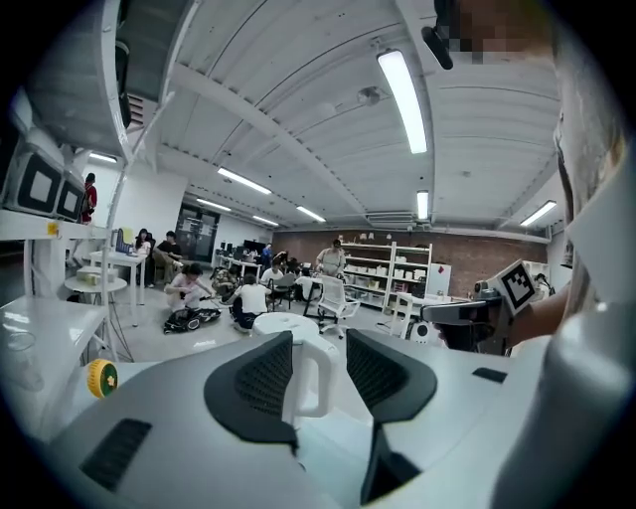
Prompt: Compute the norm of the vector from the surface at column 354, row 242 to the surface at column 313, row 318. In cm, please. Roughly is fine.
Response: 299 cm

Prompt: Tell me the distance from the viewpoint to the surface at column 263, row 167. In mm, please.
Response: 2943 mm

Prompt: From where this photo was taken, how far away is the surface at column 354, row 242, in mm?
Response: 4909 mm

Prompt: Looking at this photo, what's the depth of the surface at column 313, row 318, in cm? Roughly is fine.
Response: 278 cm

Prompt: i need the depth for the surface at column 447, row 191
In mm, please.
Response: 2366 mm

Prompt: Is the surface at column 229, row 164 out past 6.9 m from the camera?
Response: No

